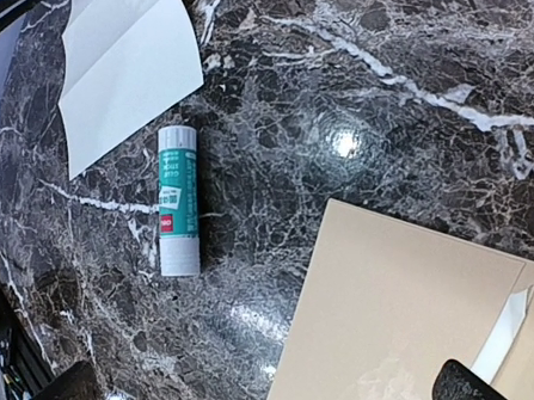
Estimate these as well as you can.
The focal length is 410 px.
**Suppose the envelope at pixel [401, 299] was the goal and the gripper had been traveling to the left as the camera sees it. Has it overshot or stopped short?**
overshot

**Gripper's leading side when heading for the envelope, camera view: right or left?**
right

